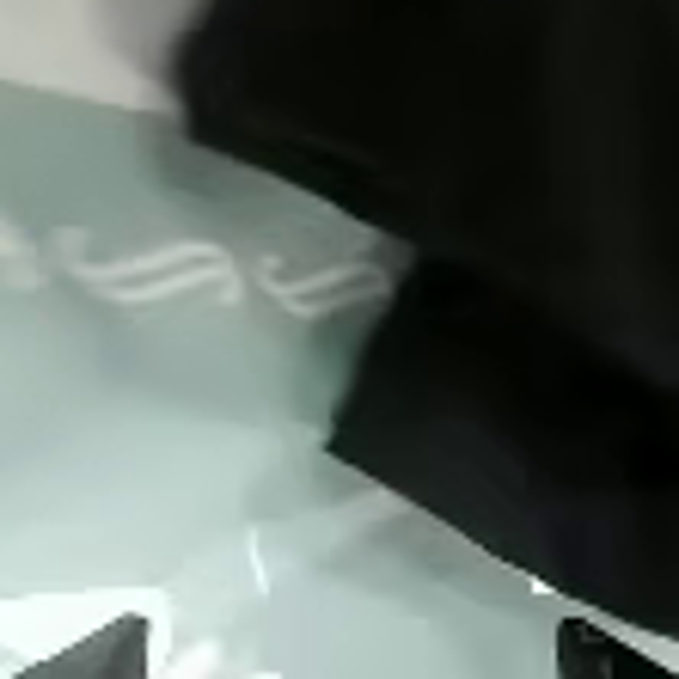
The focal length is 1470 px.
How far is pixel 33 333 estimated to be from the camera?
180 millimetres

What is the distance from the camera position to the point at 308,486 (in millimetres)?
231

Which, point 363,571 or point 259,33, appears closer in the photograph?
point 259,33

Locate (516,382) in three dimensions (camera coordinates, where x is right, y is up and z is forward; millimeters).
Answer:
(30, -7, 251)

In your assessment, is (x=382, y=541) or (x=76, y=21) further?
(x=382, y=541)

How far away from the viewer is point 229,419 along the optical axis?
21.1 cm

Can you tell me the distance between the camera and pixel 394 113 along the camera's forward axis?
211mm

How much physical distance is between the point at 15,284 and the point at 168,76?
0.031m

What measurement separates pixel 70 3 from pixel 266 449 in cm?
7.7

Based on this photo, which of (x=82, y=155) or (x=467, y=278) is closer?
(x=82, y=155)

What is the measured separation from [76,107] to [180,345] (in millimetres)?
39

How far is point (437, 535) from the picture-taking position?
265 millimetres

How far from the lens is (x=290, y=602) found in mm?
239

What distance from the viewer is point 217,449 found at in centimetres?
21.2

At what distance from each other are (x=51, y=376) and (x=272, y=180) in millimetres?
41

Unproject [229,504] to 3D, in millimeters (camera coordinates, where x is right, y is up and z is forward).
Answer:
(-16, -25, 218)

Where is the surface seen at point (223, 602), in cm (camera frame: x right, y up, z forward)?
(-1.8, -4.1, 22.6)

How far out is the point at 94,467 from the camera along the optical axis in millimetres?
196

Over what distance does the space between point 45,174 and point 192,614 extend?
7.8 centimetres

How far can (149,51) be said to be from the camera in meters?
0.178
